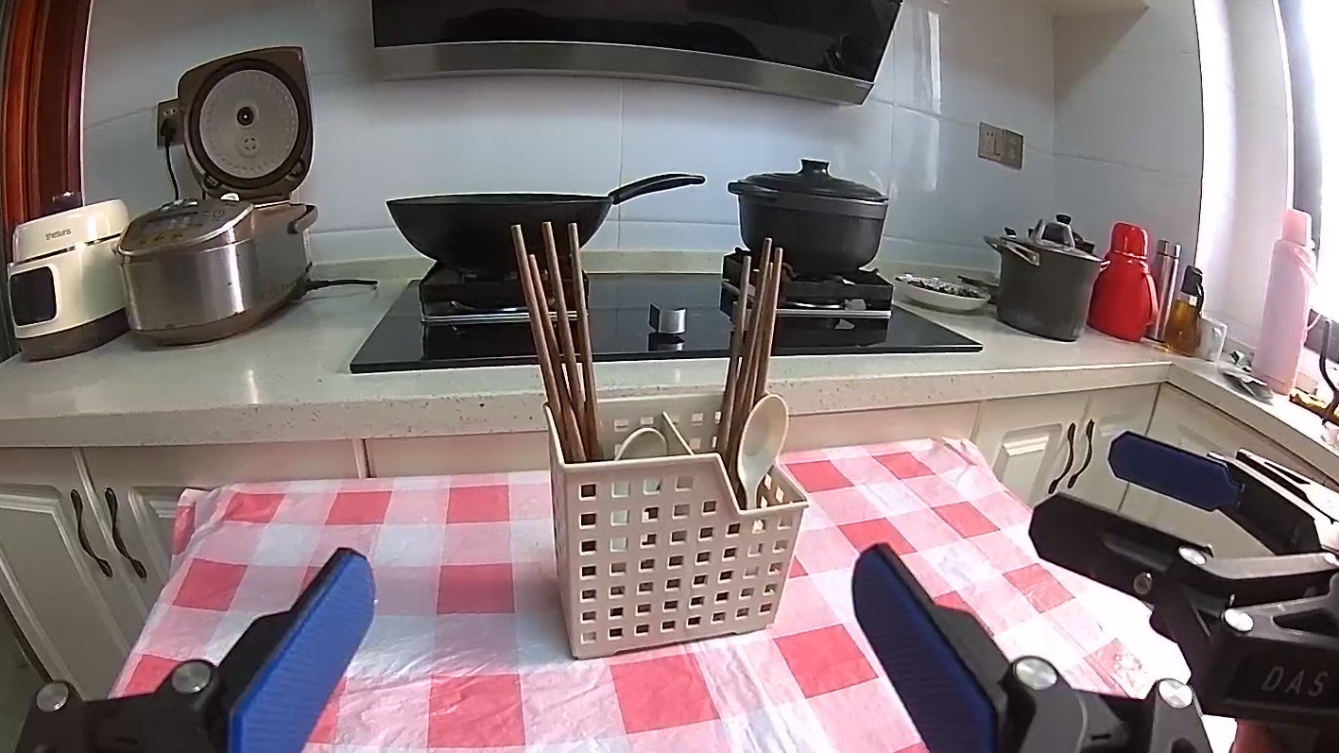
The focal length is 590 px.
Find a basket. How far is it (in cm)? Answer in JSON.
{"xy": [660, 555], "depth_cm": 32.4}
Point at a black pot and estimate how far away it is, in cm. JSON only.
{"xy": [823, 218], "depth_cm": 74.3}
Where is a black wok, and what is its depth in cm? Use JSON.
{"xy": [461, 231], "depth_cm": 66.7}
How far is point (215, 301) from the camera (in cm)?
63.5
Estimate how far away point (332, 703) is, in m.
0.291
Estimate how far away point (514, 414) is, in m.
0.523
